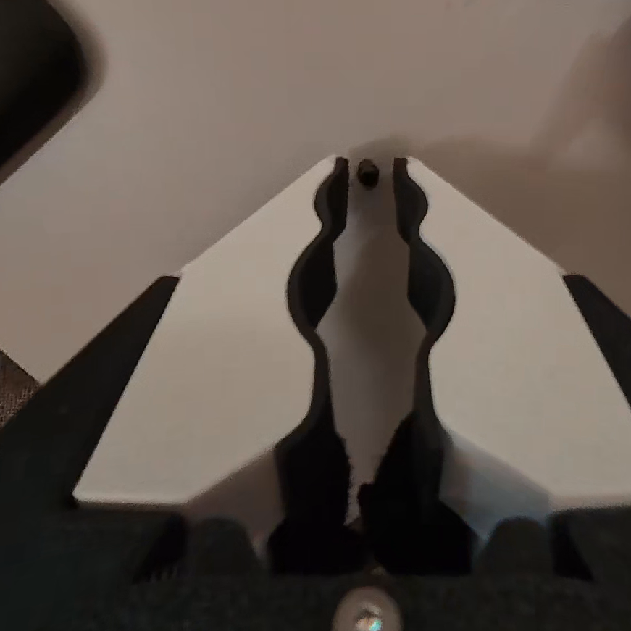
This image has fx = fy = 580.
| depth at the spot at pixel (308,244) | 10.2 centimeters |
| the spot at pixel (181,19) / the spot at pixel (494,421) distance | 12.5 centimeters |
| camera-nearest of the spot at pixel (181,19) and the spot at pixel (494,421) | The spot at pixel (494,421) |
